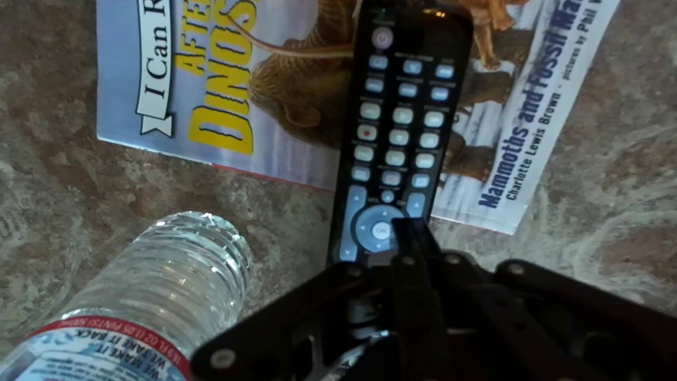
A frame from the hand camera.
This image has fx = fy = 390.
From the camera's viewpoint, is the bottle at (159,286) closer in than the book at (296,100)? Yes
Let me know the depth of the remote at (399,121). (Unit: millimetres) Tell me briefly. About 177 millimeters.
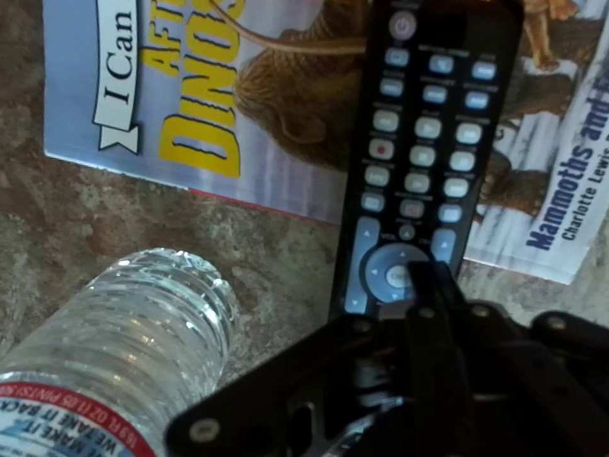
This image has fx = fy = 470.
From the camera's viewpoint, is the magazine at (293,183) closer in than the spot at (151,409)? No
Let me know the depth of the remote at (425,136). (Unit: millimetres) Tell me briefly. About 161 millimeters.
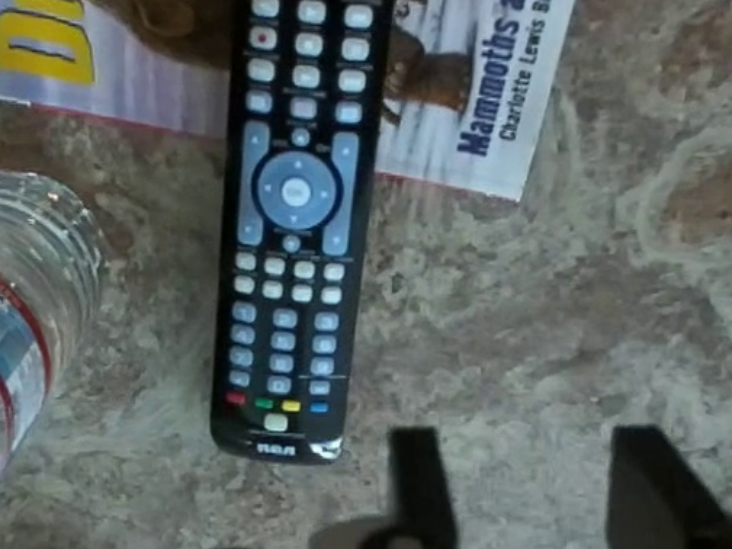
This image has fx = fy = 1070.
From the camera's viewpoint, is the spot at (175,389) closer in than the remote at (294,151)? No
Let me know the depth of the spot at (304,455). (Unit: millimetres) Tell me briefly. About 378 millimeters.
